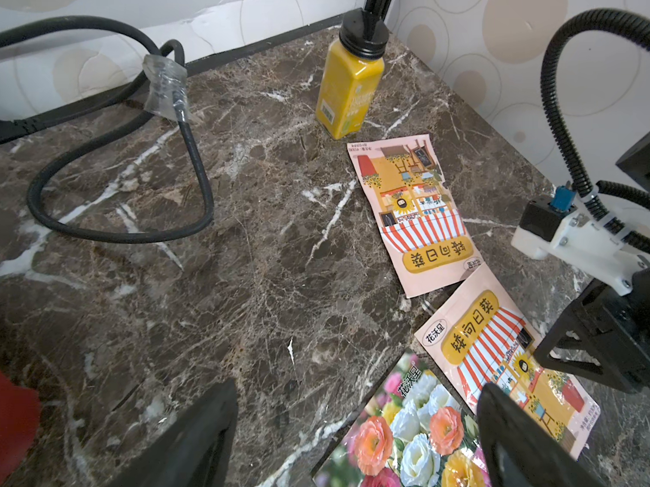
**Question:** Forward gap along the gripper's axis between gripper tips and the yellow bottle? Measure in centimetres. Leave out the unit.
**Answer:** 23.1

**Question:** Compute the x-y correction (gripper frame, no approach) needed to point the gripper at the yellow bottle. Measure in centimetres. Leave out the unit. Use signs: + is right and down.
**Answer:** -0.1, -9.4

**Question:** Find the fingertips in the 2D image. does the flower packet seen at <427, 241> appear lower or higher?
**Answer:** higher

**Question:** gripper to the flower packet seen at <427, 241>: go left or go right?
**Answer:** right

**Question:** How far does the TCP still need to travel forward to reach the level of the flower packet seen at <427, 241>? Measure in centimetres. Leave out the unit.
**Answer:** 20.6

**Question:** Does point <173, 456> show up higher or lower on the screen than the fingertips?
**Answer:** lower

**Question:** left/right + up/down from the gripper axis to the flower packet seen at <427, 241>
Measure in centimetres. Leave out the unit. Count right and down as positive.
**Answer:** 7.7, 5.5

